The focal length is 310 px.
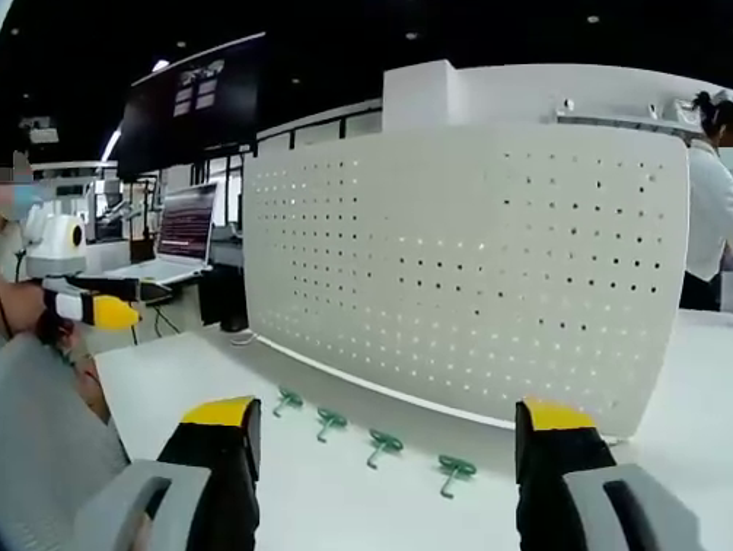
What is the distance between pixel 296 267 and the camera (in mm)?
511

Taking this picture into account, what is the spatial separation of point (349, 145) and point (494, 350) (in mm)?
336

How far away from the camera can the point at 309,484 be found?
0.26 meters

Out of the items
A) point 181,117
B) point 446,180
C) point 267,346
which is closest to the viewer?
point 446,180

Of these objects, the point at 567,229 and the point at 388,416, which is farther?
the point at 388,416

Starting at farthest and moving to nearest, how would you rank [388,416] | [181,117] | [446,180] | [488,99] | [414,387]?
[488,99]
[181,117]
[414,387]
[388,416]
[446,180]

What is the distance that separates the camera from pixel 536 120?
2182 millimetres

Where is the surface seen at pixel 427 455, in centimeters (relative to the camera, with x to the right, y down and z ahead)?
(6.7, 20.9, 30.7)

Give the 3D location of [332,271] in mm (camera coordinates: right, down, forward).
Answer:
(-50, -5, 465)

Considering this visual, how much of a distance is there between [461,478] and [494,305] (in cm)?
20.0

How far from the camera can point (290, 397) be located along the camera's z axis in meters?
0.41

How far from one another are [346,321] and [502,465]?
30.0 centimetres

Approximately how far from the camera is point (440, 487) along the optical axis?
256mm

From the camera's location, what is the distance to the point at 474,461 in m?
0.29

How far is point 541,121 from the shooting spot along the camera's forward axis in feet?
7.08

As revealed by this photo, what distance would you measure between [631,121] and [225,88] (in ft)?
8.01

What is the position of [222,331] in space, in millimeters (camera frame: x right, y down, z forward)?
(-333, 132, 650)

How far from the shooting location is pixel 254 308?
0.61 metres

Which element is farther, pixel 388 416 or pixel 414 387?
pixel 414 387

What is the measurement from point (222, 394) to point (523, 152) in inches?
20.39

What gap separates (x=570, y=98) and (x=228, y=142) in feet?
9.06

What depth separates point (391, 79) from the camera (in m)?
2.73

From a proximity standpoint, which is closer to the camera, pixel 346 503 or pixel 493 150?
pixel 346 503
